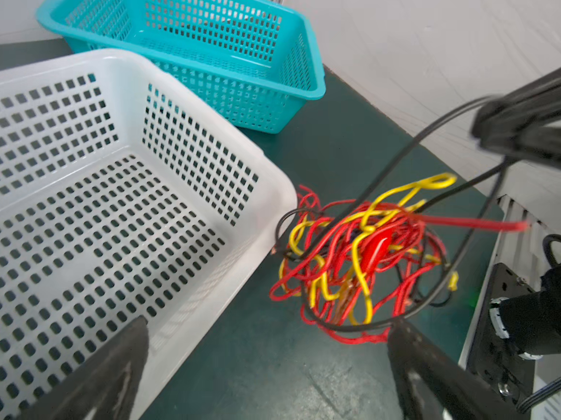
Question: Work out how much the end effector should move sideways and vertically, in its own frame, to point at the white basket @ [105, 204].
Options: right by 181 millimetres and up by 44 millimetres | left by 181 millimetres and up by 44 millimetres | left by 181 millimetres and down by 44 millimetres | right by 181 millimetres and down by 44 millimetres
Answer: left by 181 millimetres and down by 44 millimetres

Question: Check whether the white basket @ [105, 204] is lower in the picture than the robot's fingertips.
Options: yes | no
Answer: no

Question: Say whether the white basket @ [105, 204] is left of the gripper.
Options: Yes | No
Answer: Yes

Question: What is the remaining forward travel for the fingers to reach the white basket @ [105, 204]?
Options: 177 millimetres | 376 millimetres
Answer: 177 millimetres

